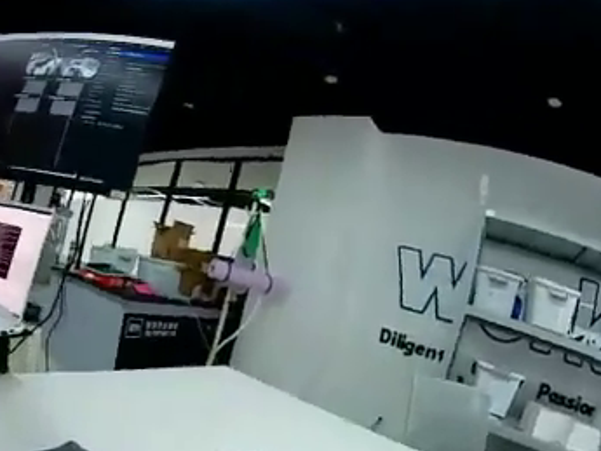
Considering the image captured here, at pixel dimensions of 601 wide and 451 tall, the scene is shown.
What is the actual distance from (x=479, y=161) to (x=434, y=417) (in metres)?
1.994

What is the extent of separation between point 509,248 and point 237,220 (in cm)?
263.2

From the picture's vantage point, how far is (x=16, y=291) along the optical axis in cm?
56.1

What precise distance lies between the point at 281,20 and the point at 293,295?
2.065 m

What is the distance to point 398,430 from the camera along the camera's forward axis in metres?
2.253

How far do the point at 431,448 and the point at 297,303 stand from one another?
1.690 m

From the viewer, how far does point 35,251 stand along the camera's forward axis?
0.583m

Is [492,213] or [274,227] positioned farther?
[274,227]

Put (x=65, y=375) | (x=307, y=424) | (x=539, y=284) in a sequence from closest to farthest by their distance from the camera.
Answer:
(x=65, y=375), (x=307, y=424), (x=539, y=284)

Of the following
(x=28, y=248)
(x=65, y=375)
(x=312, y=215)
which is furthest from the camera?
(x=312, y=215)

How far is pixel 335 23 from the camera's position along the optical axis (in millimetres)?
2215

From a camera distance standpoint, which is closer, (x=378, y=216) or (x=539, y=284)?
(x=539, y=284)

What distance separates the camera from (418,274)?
8.229 feet

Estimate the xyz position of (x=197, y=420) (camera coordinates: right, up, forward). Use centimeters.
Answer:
(-21.7, -42.1, 69.4)

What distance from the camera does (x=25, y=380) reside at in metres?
0.574

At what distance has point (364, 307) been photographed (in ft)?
8.555

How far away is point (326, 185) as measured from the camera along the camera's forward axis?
298.2 centimetres

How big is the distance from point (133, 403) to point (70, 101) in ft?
2.180

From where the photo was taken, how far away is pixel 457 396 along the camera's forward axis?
4.377 feet

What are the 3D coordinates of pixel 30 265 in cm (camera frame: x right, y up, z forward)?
(-51.9, -5.2, 57.6)

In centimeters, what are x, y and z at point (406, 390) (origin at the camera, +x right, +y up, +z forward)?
(78.2, -110.1, 231.6)

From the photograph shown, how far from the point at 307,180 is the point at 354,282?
938 millimetres

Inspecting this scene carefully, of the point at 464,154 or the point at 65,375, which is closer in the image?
the point at 65,375
